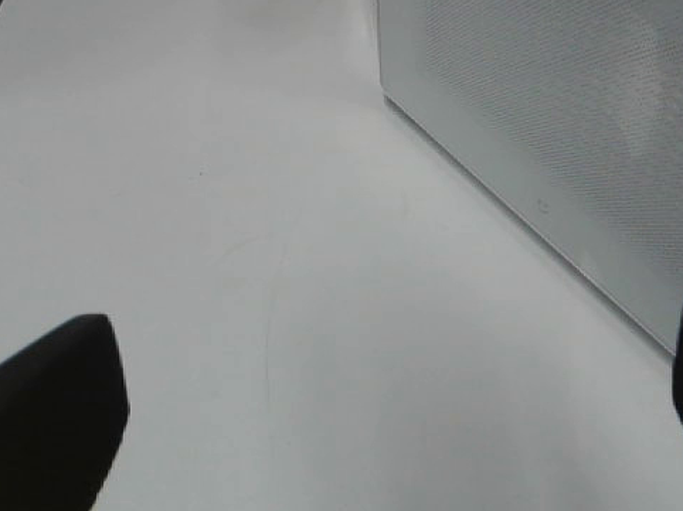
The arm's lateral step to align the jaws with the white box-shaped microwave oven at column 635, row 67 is 10.9 centimetres right.
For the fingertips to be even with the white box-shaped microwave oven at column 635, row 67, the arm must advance 21.8 centimetres.
